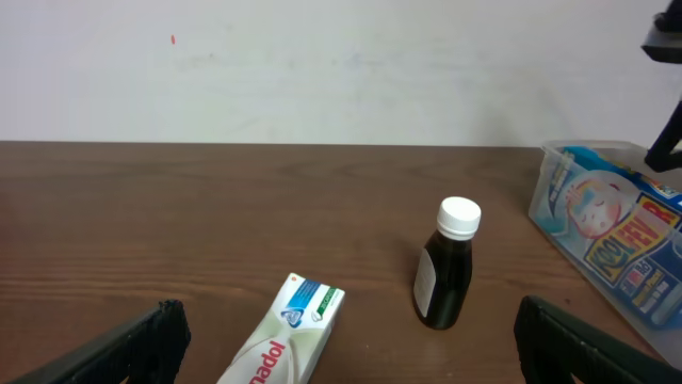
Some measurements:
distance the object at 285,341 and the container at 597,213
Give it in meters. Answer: 0.313
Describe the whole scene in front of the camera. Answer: A dark brown wooden surface stands against a plain white background, with a dark bottle with a white cap and a white carton with colored printing on it. To the right is a clear plastic bin holding a colorful blue package. Black gripper parts show at the bottom edge, and another black object reaches in at the upper right.
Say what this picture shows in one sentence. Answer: A robot's gripper view of a brown wooden table with a white-capped dark bottle, a printed white carton and a clear bin containing a blue package.
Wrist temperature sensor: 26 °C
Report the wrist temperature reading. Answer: 26 °C
